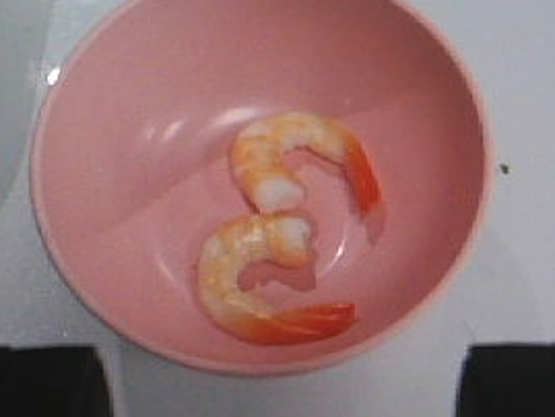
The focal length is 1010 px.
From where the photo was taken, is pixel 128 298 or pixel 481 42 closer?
pixel 128 298

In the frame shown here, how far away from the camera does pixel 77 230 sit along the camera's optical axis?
0.993 ft

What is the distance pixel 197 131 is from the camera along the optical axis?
0.346 metres

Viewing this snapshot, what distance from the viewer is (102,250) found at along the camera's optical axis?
31.2cm

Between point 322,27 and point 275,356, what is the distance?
10.7 cm

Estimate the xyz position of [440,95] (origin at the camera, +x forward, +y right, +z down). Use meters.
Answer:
(0.315, 0.051, -0.035)

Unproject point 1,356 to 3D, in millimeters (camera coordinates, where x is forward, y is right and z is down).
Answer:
(102, -27, 15)

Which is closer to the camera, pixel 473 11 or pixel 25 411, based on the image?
pixel 25 411

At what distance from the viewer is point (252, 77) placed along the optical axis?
345mm

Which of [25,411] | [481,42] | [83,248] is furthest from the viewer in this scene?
[481,42]

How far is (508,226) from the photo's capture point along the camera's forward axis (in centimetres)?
34.7

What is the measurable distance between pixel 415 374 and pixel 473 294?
1.32 inches

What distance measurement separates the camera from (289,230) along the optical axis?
0.330 meters

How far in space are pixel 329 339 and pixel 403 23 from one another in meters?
0.100

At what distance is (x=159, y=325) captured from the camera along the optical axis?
306 millimetres

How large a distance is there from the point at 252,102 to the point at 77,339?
9.9cm

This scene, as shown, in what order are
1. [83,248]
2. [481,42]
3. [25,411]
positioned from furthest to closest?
[481,42], [83,248], [25,411]

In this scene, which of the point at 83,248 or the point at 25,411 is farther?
the point at 83,248

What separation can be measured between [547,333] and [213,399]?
4.29 inches

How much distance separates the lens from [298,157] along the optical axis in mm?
344

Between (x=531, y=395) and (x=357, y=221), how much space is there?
23.6 centimetres

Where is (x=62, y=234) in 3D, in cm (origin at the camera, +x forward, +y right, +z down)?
(29.2, -6.2, 0.7)

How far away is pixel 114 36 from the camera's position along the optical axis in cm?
31.6
